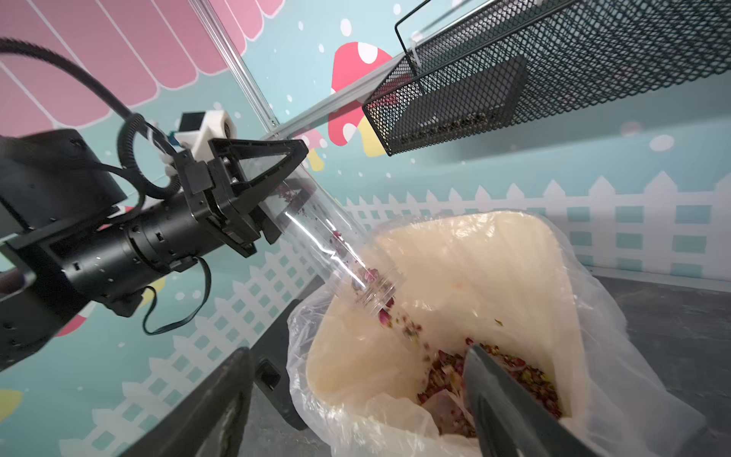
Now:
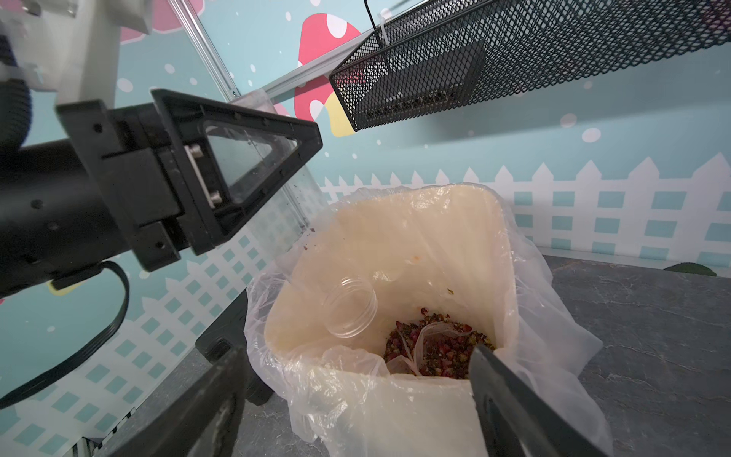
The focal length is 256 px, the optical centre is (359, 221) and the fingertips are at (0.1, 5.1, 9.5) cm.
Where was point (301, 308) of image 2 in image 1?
[341, 345]
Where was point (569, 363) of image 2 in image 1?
[659, 442]
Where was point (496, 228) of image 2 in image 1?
[552, 264]
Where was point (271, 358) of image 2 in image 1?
[314, 402]
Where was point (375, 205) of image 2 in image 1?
[413, 233]
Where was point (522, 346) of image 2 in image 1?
[597, 419]
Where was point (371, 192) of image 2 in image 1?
[407, 219]
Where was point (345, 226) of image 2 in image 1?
[382, 254]
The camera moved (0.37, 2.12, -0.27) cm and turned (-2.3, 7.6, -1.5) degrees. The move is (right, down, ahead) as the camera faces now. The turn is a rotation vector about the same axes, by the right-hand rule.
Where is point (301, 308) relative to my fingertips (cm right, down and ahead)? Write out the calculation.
In image 1: (341, 345)
Lens distortion: small, but non-square pixels can throw off triangulation
Depth: about 24.7 cm
Right of the camera: about -5.7 cm
Down from the camera: about 7.8 cm
Offset = (right, down, depth) - fingertips = (-5.7, 7.8, 24.7) - (0.1, 5.1, 9.5) = (-5.8, 2.7, 15.2) cm
Between the fingers? no
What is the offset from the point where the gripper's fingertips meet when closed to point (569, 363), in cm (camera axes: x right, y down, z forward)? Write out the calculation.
In image 1: (659, 442)
Lens distortion: small
With the camera's turn undone = (659, 442) rotated by (2.3, -7.6, 1.5) degrees = (577, 405)
Parallax in y = 405 - 363 = 42 px
Pixels from centre = 405 - 221 = 184 px
Depth = (focal length * move down - pixels from centre * move ahead) / parallax = (256 * 2.12 - 184 * (-0.27)) / 42 = (542.72 - (-49.68)) / 42 = 592.4 / 42 = 14.1 cm
Right of the camera: about 11.6 cm
Down from the camera: about 7.3 cm
Offset = (right, down, depth) - fingertips = (11.6, 7.3, 14.1) - (0.1, 5.1, 9.5) = (11.5, 2.2, 4.6) cm
Between the fingers? no
